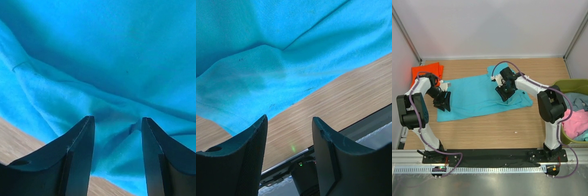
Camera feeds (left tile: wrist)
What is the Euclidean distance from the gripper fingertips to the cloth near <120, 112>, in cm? 1.2
